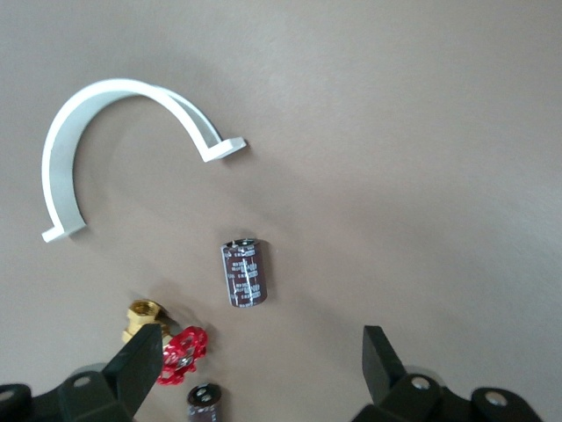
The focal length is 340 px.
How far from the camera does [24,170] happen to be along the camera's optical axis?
31.7 cm

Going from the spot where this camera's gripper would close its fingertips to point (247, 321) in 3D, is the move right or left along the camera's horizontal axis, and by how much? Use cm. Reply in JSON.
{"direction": "left", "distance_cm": 2.1}

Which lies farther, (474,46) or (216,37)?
(216,37)

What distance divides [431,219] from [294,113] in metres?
0.123

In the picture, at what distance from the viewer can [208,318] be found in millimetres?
298

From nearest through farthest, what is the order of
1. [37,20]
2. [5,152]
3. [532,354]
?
[532,354] < [37,20] < [5,152]

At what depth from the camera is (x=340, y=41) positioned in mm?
230

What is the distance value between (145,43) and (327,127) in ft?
0.517

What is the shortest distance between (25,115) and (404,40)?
324 mm

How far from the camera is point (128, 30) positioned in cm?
26.5

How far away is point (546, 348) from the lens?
9.26 inches

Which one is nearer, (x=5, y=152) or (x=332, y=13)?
(x=332, y=13)

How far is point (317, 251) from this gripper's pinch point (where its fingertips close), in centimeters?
11.0

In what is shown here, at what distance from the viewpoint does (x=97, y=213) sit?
307 millimetres

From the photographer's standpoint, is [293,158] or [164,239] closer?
[293,158]

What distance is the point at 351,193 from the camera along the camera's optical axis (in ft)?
0.812

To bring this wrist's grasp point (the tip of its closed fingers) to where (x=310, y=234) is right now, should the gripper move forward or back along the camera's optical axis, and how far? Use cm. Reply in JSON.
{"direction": "forward", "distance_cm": 9.7}

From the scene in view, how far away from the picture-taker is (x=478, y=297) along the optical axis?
0.786 feet

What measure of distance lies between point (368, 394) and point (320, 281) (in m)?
0.102

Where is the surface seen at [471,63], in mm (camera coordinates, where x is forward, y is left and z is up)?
(213, -119, 95)

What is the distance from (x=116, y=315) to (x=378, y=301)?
24.3 cm

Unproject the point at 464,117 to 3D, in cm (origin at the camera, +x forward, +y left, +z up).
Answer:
(22.0, -11.8, 6.3)

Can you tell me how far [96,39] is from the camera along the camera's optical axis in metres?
0.273

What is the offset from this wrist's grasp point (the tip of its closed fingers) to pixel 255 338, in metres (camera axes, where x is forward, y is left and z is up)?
(0.126, 0.013, -0.043)

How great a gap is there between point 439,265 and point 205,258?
0.183 metres

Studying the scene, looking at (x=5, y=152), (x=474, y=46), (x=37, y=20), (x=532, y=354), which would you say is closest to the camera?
(x=474, y=46)

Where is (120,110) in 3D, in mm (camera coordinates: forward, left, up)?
(281, 135, 87)
